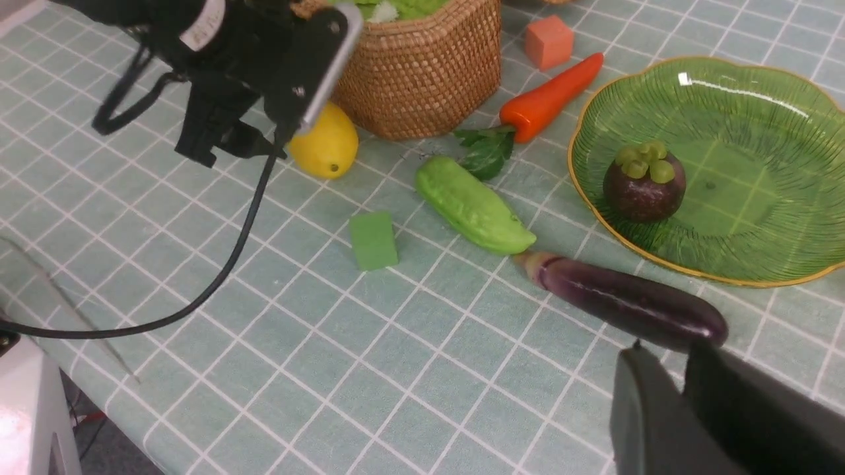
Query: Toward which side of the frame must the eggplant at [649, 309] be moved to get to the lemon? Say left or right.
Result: Left.
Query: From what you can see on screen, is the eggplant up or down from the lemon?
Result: Down.
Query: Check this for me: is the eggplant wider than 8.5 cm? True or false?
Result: False.
